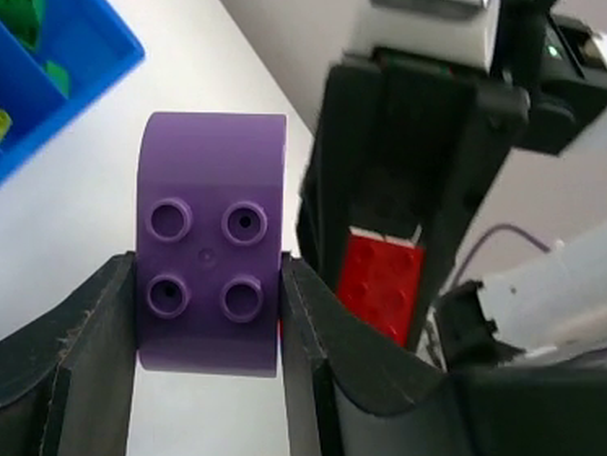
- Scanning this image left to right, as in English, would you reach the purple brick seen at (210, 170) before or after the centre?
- before
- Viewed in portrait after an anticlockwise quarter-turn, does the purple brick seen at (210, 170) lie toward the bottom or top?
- bottom
